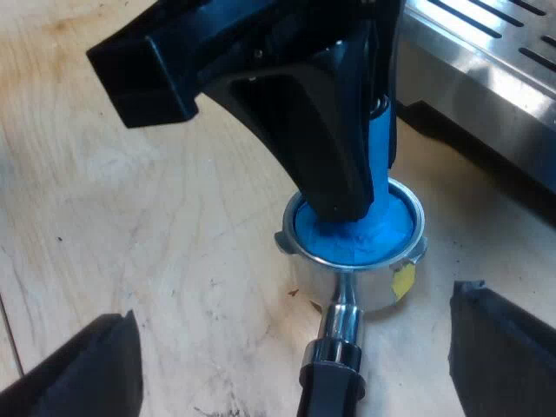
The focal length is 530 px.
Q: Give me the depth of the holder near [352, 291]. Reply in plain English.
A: Seen from the camera, the holder near [352, 291] lies at a depth of 21.7 cm.
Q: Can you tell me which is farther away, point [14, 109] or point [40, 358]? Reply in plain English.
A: Checking point [14, 109] against point [40, 358], the farther from the camera turns out to be point [14, 109].
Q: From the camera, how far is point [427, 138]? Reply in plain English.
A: Measured from the camera, point [427, 138] is 30.8 cm away.
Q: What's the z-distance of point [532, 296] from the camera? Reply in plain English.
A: The scene depth at point [532, 296] is 23.7 cm.
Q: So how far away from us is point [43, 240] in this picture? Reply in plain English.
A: Point [43, 240] sits 29.2 cm from the camera.
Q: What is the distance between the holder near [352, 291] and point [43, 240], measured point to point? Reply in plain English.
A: A string stretched from the holder near [352, 291] to point [43, 240] would measure 17.7 cm.
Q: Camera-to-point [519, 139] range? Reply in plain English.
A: The estimated depth of point [519, 139] from the camera is 24.6 cm.
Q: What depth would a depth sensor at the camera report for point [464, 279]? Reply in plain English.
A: The camera is separated from point [464, 279] by 24.6 cm.
